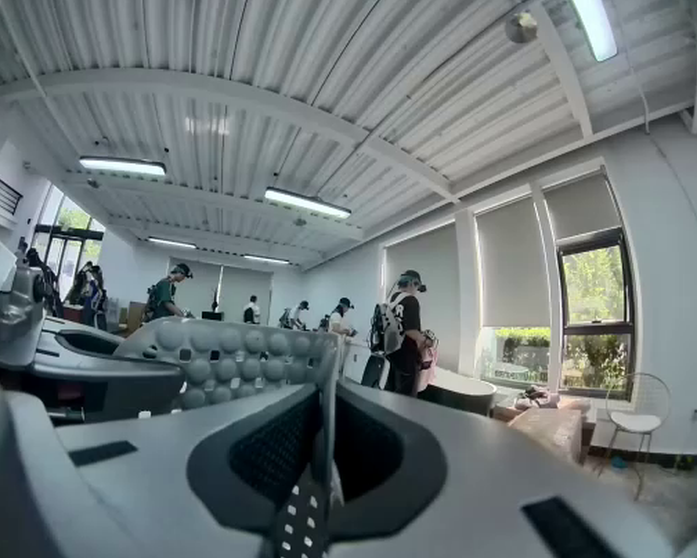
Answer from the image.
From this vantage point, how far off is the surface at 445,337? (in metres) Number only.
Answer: 2.70
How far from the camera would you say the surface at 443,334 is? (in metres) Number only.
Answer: 2.74
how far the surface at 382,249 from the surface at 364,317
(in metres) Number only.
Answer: 1.37
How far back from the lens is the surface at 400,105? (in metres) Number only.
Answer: 1.32
